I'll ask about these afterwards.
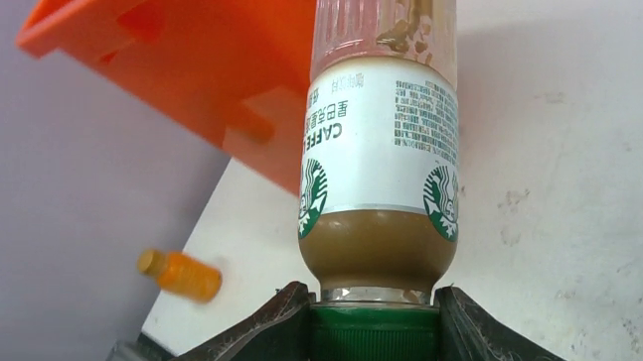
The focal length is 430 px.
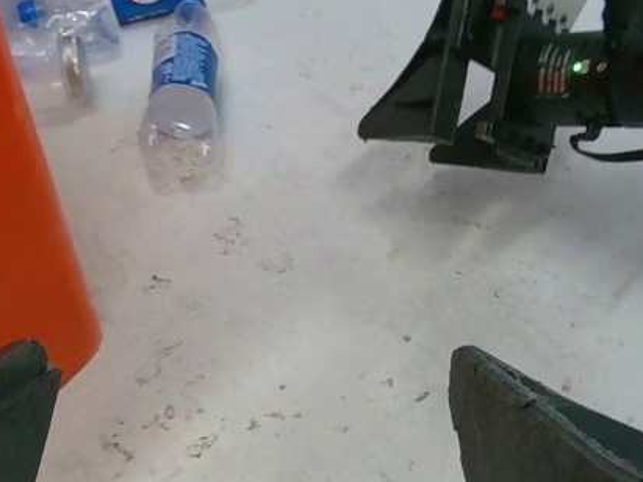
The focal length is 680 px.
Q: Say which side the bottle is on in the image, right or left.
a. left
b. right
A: a
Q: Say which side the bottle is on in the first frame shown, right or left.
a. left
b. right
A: a
